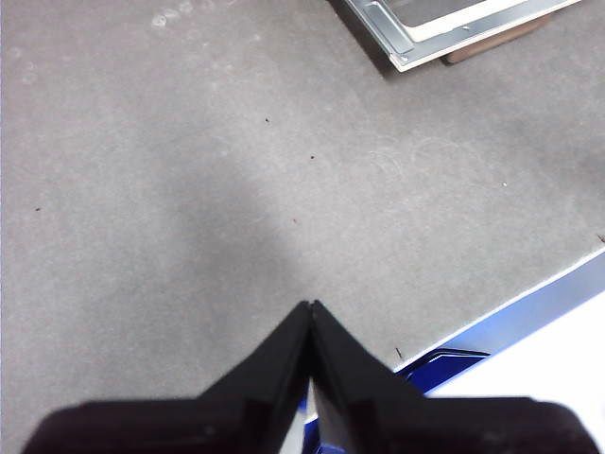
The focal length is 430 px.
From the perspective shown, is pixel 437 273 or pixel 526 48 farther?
pixel 526 48

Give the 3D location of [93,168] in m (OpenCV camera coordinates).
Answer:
(-0.195, -0.053, 0.389)

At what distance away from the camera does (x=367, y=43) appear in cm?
46.4

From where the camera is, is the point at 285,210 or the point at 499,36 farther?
the point at 499,36

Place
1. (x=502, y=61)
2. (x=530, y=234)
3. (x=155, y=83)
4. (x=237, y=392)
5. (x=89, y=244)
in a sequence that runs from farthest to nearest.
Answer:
(x=502, y=61) > (x=155, y=83) > (x=530, y=234) > (x=89, y=244) > (x=237, y=392)

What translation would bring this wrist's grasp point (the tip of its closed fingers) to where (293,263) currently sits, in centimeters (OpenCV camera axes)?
(-1.5, 0.1, 24.1)

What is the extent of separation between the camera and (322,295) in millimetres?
355

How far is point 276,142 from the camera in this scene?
40.9 cm

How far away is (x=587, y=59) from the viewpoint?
471 mm

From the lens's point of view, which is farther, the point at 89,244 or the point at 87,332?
the point at 89,244

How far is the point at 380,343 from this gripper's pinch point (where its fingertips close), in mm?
234

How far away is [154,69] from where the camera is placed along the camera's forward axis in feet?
1.429

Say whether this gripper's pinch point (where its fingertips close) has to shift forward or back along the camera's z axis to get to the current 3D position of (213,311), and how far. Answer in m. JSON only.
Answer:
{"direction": "forward", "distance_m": 0.222}

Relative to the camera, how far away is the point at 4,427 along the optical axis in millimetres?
306

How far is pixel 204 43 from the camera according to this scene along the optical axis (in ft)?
1.483

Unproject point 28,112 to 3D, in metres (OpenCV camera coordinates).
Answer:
(-0.266, -0.110, 0.408)

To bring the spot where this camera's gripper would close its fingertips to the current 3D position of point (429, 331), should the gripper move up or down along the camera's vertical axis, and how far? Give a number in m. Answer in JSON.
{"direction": "down", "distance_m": 0.054}

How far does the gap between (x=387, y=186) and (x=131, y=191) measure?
0.230 m

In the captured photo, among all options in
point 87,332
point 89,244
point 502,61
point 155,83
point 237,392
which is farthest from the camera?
point 502,61

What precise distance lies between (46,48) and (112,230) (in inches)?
8.74

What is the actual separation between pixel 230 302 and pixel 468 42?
0.328 metres

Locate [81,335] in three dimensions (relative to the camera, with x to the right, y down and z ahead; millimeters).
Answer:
(-176, 83, 333)

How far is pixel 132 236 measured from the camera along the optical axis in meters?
0.366

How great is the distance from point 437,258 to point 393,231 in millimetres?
44

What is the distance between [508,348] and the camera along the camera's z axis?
1.286 ft

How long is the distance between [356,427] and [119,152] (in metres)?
0.390

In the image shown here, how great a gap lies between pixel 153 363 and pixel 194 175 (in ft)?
0.539
